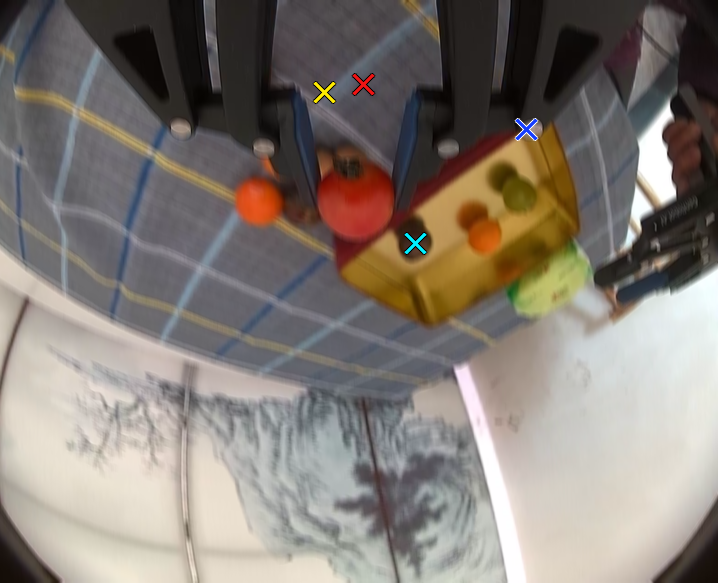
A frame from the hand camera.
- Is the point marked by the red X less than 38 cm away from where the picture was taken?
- yes
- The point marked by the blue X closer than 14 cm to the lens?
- yes
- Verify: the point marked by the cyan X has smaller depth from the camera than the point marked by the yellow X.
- no
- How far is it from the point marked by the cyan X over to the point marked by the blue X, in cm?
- approx. 21.4 cm
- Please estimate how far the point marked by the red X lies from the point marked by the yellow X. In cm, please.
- approx. 3.0 cm
